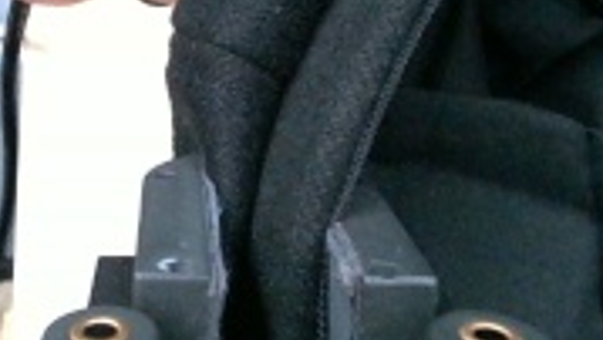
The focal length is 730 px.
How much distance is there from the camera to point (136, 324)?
67mm

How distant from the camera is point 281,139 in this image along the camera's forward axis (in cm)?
8.5

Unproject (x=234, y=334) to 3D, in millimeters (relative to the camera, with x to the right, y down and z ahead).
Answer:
(-8, 20, 88)

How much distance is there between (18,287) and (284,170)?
0.255 metres

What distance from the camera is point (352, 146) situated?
0.081 meters

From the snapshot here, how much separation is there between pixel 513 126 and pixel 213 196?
0.106m

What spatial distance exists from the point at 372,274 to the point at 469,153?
110 mm

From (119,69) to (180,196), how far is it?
311mm

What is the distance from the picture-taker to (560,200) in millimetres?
179

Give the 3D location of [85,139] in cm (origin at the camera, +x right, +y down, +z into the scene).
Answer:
(-10.8, -1.5, 35.4)

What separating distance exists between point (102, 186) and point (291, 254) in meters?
0.274

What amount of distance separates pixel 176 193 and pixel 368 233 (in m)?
0.023

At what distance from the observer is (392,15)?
3.14 inches

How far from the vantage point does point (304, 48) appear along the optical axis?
0.087 m

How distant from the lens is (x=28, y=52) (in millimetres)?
382

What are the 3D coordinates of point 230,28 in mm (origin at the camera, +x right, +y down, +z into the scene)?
(-8, -16, 84)

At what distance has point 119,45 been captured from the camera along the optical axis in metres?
0.391

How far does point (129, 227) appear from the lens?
0.327m
